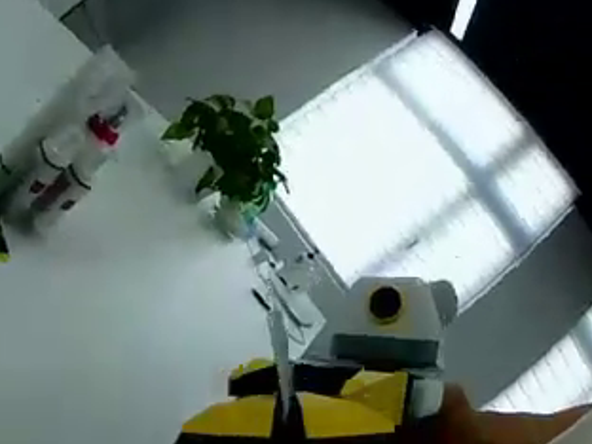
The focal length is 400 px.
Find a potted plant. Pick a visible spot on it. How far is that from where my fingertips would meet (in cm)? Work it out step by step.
Where the fingertips would meet: at (272, 367), depth: about 12.4 cm
Potted plant: at (228, 128), depth: about 104.2 cm
Forward = object depth - fingertip depth = 104.2 - 12.4 = 91.8 cm
Right of the fingertips: about -13.5 cm
Down from the fingertips: about -27.7 cm
Total distance = sqrt(forward^2 + right^2 + down^2) = sqrt(91.8^2 + (-13.5)^2 + (-27.7)^2) = 96.8 cm
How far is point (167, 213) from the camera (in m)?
0.847
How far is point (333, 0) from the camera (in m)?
2.792
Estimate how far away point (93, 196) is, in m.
0.551
